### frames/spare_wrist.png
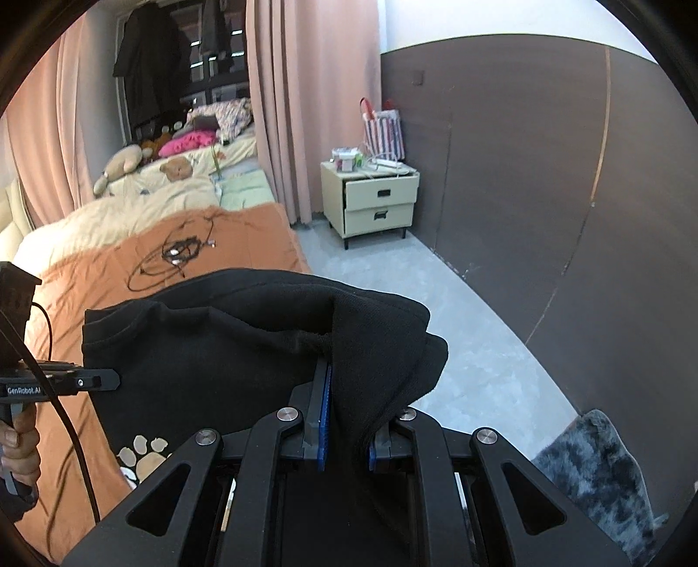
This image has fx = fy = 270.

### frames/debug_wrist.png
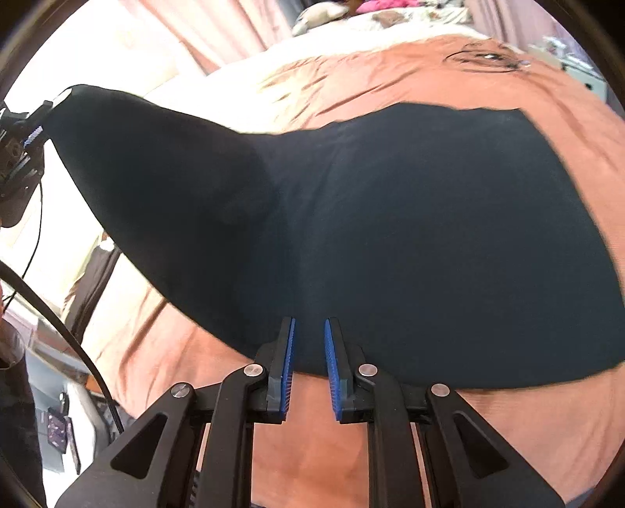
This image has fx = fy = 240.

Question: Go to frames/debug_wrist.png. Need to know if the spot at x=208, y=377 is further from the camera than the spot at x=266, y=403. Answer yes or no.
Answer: Yes.

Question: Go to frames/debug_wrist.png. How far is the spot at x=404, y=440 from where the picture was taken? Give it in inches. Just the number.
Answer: 1.8

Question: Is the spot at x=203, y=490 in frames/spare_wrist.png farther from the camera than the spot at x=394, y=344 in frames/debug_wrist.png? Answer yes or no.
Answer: No.

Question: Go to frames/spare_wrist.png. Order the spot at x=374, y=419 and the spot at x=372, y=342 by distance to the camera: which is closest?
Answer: spot at x=374, y=419

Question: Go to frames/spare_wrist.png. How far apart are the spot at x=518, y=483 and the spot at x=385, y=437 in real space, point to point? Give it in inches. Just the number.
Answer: 1.7

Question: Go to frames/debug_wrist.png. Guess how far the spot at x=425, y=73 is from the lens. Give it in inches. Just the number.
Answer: 14.2

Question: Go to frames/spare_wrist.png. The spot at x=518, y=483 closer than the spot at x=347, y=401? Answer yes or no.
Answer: Yes.

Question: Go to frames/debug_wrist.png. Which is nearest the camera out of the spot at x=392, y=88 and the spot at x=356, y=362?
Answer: spot at x=356, y=362

